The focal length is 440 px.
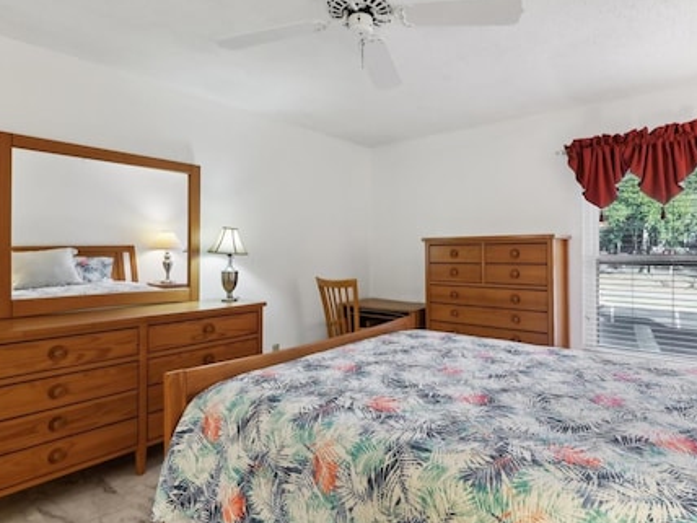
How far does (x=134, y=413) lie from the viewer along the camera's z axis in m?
2.47

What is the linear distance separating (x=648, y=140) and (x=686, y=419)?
2.29 m

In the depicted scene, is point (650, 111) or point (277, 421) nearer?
point (277, 421)

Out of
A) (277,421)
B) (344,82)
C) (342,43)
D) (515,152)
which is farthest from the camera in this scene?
(515,152)

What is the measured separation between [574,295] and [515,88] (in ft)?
5.27

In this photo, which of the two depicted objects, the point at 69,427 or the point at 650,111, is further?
the point at 650,111

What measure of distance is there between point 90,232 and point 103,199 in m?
0.21

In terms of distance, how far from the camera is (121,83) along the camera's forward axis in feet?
9.32

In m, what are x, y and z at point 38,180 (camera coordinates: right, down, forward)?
(-1.67, -0.45, 2.57)

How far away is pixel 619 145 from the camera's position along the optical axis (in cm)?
287

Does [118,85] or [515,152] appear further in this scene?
[515,152]

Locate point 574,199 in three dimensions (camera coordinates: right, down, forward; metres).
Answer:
(1.74, -0.48, 3.20)

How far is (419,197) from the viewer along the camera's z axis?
4.16 metres

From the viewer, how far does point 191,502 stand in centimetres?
149

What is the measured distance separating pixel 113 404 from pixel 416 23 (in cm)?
231

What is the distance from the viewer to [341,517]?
114cm

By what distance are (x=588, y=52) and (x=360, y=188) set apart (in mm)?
2553

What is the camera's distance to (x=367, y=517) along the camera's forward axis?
1.08 meters

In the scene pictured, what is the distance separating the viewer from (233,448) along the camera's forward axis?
1.40m

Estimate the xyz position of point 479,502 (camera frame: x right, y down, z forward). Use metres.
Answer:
(0.28, 0.50, 0.91)

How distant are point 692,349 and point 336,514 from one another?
2.92 metres

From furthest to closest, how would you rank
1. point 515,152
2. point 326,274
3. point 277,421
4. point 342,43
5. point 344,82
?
point 326,274 → point 515,152 → point 344,82 → point 342,43 → point 277,421

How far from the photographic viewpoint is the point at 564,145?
3193 millimetres
